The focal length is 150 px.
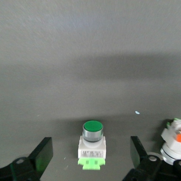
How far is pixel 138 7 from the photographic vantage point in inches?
6.09

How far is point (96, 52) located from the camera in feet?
0.568

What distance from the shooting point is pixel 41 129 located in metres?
0.214

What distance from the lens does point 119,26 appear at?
162mm

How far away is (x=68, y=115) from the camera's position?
204 millimetres

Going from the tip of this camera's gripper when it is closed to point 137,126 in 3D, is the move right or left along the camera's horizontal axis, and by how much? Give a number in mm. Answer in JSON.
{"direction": "right", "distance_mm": 66}

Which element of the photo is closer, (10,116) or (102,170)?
(10,116)

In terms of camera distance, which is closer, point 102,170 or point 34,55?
point 34,55

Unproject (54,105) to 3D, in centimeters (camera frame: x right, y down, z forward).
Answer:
(-4.8, 2.1, 20.0)

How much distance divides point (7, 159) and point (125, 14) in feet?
0.874

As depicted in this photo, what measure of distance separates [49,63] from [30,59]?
0.92 inches

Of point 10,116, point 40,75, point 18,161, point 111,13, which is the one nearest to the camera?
point 18,161

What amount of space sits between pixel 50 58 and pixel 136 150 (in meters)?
0.137

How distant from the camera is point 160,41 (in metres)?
0.165

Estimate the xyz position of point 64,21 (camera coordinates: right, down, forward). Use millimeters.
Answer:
(-28, -76, 163)

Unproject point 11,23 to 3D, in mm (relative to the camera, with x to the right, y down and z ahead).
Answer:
(-87, -73, 167)

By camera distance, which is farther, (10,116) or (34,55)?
(10,116)

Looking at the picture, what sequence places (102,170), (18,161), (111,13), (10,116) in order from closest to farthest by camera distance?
(18,161), (111,13), (10,116), (102,170)

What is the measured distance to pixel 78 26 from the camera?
0.539ft

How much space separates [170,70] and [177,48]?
2.7cm

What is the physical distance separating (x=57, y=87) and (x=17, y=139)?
10.4 cm

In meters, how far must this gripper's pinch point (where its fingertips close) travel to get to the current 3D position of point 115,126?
0.057

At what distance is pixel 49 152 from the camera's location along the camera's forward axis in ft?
0.485

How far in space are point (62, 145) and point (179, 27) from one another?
221mm

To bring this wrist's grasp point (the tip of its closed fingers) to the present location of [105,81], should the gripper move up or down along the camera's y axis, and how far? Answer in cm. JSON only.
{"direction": "up", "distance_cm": 7.5}

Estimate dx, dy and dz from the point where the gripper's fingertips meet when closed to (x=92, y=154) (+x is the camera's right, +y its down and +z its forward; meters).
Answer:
(0.001, 0.020, 0.026)

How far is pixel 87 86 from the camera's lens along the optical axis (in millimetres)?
188
